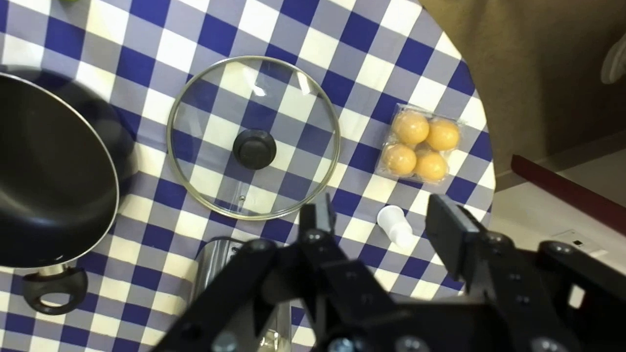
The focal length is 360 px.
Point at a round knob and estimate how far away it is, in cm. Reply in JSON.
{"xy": [255, 144], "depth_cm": 48.4}
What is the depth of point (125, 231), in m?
0.571
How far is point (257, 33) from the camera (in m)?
0.480
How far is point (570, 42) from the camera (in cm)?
128.7
